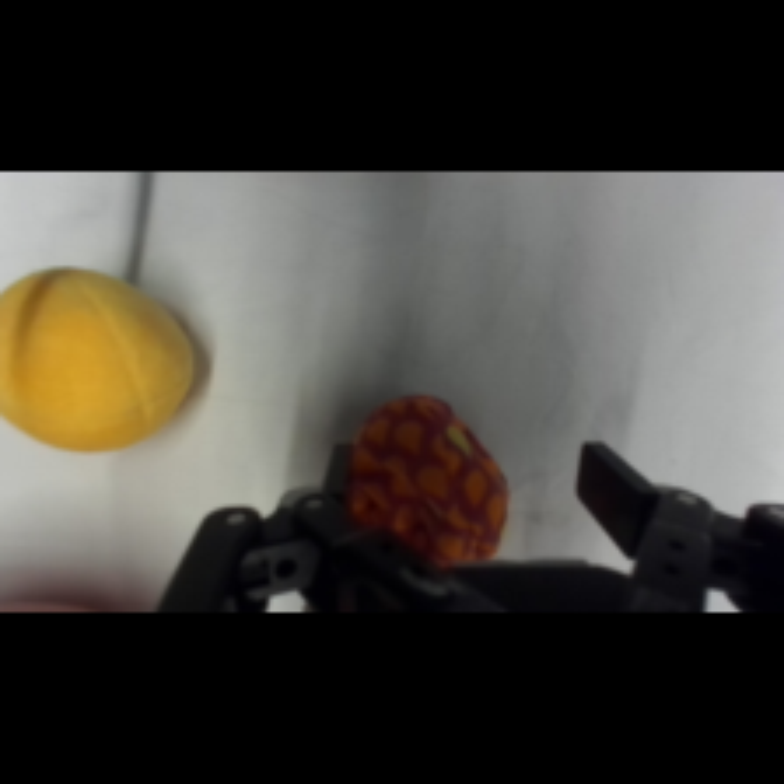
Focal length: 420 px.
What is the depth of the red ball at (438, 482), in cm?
15.2
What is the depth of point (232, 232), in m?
0.19
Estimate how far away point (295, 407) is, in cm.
19.2
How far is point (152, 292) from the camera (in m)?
0.19
